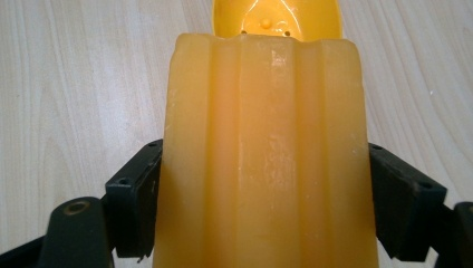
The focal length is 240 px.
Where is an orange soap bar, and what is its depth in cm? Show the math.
Location: (264, 204)
Edges: (163, 151), (367, 151)
Size in pixels = 367 − 163 = 204 px
Real size ≈ 6.5 cm
Depth = focal length × real size / size in pixels = 240 × 6.5 / 204 = 7.6 cm
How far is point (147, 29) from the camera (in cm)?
20.1
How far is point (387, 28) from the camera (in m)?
0.209
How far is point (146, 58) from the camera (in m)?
0.196
